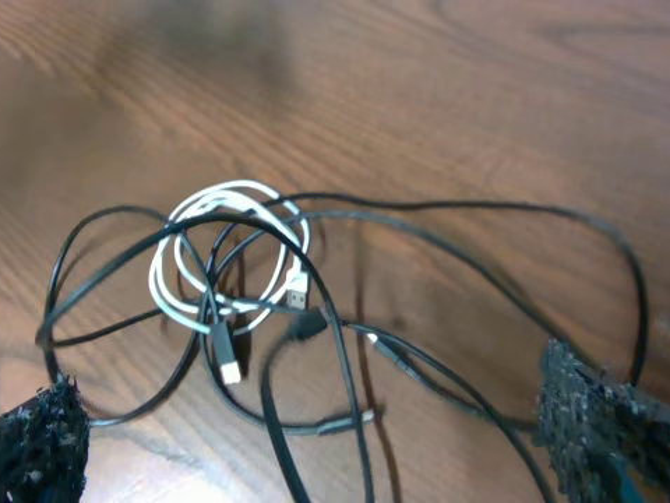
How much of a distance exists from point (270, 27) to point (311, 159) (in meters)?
0.17

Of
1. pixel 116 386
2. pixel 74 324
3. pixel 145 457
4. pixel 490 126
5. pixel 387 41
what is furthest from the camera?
pixel 387 41

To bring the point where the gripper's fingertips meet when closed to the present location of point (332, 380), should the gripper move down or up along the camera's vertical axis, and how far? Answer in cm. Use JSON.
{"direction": "down", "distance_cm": 4.6}

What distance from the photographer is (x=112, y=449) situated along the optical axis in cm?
27.7

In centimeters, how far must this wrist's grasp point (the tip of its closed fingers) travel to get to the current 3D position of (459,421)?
20.1

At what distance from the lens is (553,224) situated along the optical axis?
31.5 centimetres

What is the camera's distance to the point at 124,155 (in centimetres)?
38.2

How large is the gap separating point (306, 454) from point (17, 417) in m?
0.22

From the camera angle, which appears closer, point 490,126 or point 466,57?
point 490,126

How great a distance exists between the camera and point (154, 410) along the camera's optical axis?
11.24 inches

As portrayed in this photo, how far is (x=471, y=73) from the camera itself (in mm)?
381

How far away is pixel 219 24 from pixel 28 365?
1.162ft

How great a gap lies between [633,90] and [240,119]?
12.08 inches

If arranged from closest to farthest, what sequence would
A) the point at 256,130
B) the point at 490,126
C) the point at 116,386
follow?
the point at 116,386
the point at 490,126
the point at 256,130

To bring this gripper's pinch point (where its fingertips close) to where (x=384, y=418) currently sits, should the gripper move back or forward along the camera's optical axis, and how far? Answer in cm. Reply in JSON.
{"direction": "forward", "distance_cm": 17.7}

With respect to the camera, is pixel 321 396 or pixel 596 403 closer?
pixel 596 403

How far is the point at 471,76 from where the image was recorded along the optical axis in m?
0.38

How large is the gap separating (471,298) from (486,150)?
0.12m

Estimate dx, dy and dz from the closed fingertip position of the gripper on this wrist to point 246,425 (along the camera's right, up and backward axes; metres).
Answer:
(-0.047, -0.073, -0.182)

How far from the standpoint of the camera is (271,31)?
0.43 m

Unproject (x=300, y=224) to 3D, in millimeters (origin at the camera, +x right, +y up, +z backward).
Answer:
(-26, 20, -334)

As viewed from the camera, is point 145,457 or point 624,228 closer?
point 145,457

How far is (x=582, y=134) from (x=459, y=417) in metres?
0.22

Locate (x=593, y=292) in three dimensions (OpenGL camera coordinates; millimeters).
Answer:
(160, -26, -293)

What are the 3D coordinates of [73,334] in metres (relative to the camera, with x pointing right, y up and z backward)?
(-0.190, -0.060, -0.314)

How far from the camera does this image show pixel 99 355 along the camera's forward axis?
0.30 m

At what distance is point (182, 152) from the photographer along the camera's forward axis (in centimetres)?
37.6
